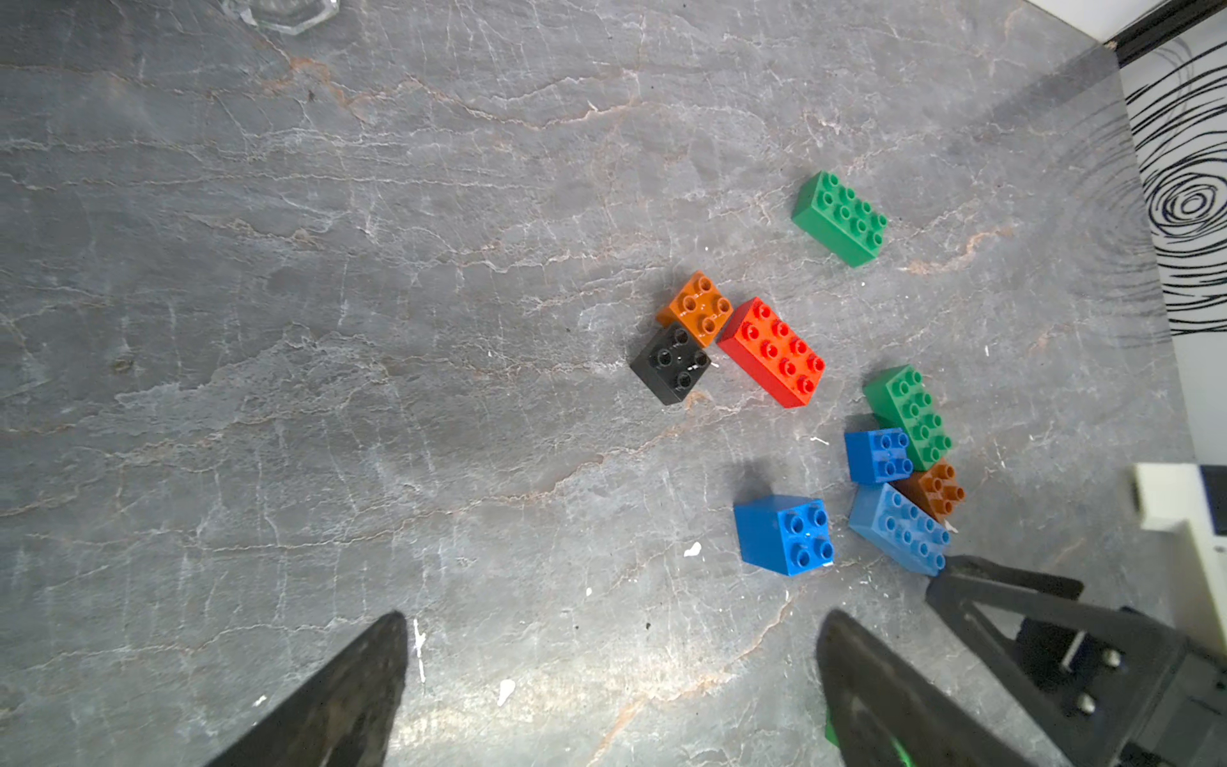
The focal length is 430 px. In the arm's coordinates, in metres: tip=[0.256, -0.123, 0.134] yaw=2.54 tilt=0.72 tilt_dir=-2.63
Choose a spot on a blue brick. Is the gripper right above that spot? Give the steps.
Blue brick: at (781, 523)
Spot straight below the gripper: (516, 539)
Error right in the picture: about 0.131 m
Error up in the picture: about 0.005 m
Picture right, in the arm's axes = (cos(yaw), sin(yaw)) = (cos(2.54), sin(2.54)) = (-0.824, 0.566)
Picture up, in the arm's axes = (-sin(yaw), cos(yaw)) = (-0.566, -0.824)
Move = error right * picture right + error up * picture up = 0.131 * (-0.824, 0.566) + 0.005 * (-0.566, -0.824) = (-0.111, 0.070) m
Goal = tip + move = (0.256, -0.123) + (-0.111, 0.070) = (0.145, -0.053) m
Distance to move = sqrt((-0.111)^2 + 0.070^2) = 0.131 m
Lined up (within 0.02 m)? 0.131 >= 0.02, so no
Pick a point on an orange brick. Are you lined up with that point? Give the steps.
Orange brick: at (696, 307)
Spot straight below the gripper: (516, 539)
Error right in the picture: about 0.094 m
Error up in the picture: about 0.117 m
Picture right, in the arm's axes = (cos(yaw), sin(yaw)) = (cos(2.54), sin(2.54)) = (-0.824, 0.566)
Picture up, in the arm's axes = (-sin(yaw), cos(yaw)) = (-0.566, -0.824)
Move = error right * picture right + error up * picture up = 0.094 * (-0.824, 0.566) + 0.117 * (-0.566, -0.824) = (-0.144, -0.043) m
Goal = tip + move = (0.256, -0.123) + (-0.144, -0.043) = (0.112, -0.166) m
Distance to move = sqrt((-0.144)^2 + (-0.043)^2) = 0.150 m
Lined up (within 0.02 m)? 0.150 >= 0.02, so no
